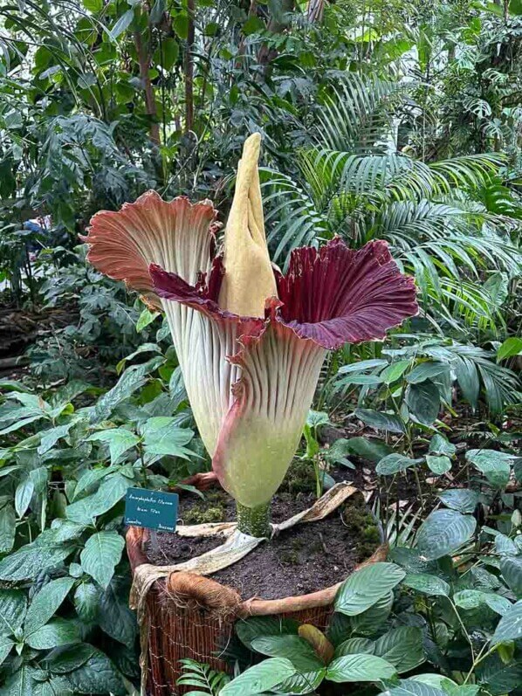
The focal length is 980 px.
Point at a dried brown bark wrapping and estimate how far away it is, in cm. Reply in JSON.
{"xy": [207, 617], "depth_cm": 306.5}
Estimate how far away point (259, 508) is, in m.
3.296
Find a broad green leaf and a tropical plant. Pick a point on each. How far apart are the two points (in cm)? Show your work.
Broad green leaf: at (287, 649), depth ~ 289.5 cm
Tropical plant: at (243, 322), depth ~ 293.5 cm
Gap across the image ~ 97.2 cm
Depth gap = 293.5 - 289.5 = 4.0 cm
Straight-line distance = sqrt(gap across the image**2 + depth gap**2) = sqrt(97.2**2 + 4.0**2) = 97.3 cm
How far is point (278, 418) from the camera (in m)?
3.128
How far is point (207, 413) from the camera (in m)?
3.198
